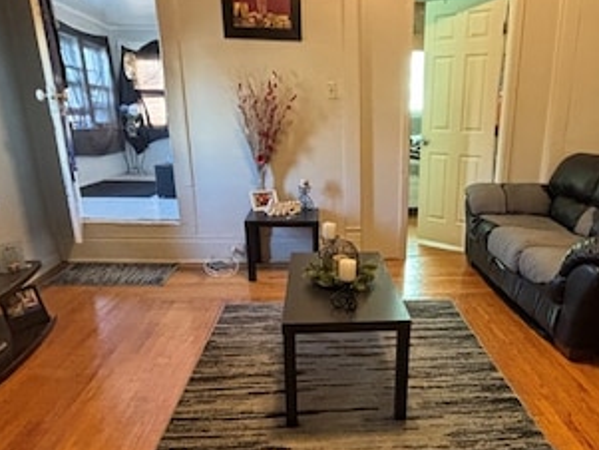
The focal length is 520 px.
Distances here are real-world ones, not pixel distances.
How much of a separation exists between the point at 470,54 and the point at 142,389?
353cm

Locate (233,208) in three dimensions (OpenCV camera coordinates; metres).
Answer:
(-0.45, -0.10, 4.13)

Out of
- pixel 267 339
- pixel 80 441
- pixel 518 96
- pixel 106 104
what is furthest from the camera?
pixel 106 104

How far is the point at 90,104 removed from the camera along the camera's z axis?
6417mm

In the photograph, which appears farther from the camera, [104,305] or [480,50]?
[480,50]

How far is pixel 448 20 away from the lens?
14.8 ft

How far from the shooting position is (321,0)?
3.83 m

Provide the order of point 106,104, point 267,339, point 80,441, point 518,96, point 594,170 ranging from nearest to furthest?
point 80,441 < point 267,339 < point 594,170 < point 518,96 < point 106,104

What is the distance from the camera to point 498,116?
4.03 m

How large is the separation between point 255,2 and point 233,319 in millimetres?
2170

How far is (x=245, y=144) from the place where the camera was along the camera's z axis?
13.1 feet

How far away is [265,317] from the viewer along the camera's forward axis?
3065mm

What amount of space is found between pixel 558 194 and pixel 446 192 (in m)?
1.06

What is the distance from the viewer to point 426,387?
220 centimetres

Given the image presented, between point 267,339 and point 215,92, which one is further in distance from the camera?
point 215,92

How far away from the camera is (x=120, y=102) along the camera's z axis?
23.3ft

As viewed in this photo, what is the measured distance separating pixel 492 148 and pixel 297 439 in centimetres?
306

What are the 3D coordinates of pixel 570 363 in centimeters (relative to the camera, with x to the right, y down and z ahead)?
(136, 69, 235)

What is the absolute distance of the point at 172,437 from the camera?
6.51 feet

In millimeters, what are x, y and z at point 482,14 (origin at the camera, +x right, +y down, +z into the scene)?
(1475, -1630, 4128)

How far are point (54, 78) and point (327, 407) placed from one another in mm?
2566

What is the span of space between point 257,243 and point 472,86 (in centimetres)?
218

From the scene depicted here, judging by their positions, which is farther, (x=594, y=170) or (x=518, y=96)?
(x=518, y=96)
